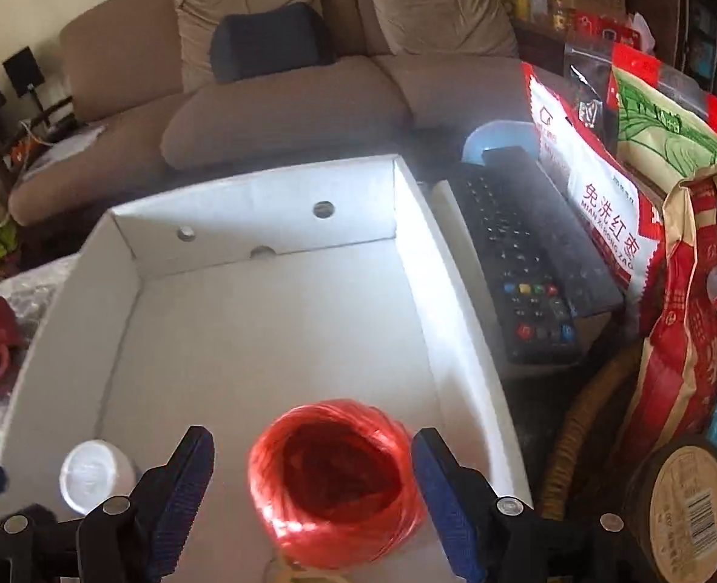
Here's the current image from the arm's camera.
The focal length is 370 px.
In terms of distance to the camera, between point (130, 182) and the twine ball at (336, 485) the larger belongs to point (130, 182).
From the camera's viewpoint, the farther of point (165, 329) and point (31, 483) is point (165, 329).
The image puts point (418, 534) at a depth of 21 cm.
